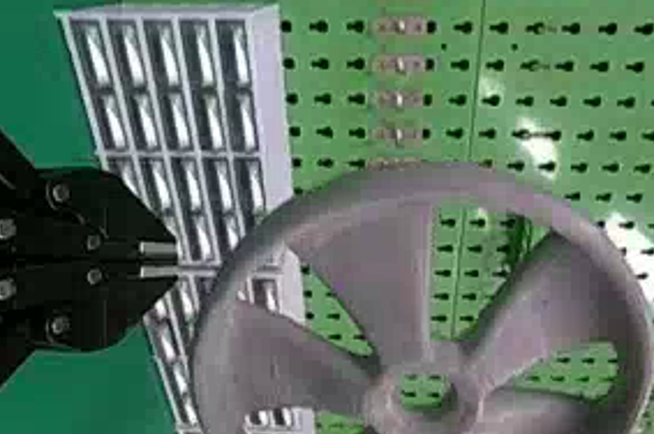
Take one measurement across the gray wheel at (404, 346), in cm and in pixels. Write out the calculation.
Physical size ≈ 26.9 cm
Edge pixels: (194, 350), (652, 343)
Apparent size = √((652 - 194)² + (350 - 343)²) = 458 px
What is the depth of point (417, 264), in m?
0.279
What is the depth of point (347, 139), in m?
0.767
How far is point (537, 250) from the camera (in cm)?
29.4
